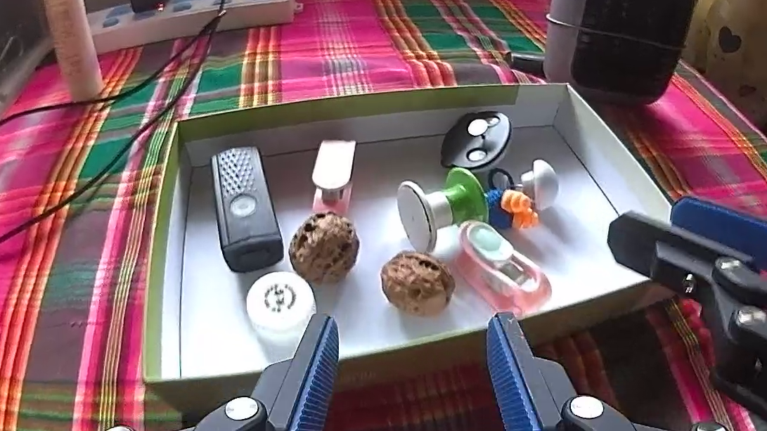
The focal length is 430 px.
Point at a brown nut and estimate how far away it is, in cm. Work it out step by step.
Location: (417, 283)
Opposite edges: (381, 270), (451, 296)
Size in pixels = √((451 − 381)² + (296 − 270)²) = 75 px
True size ≈ 3.0 cm
Distance = focal length × true size ÷ size in pixels = 430 × 3.0 ÷ 75 = 17.2 cm
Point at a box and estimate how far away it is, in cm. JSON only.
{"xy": [202, 353], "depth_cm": 15.8}
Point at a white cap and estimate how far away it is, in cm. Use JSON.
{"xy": [280, 299], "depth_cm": 15.9}
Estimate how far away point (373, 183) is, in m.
0.232
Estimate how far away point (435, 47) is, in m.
0.359
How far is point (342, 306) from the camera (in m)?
0.181
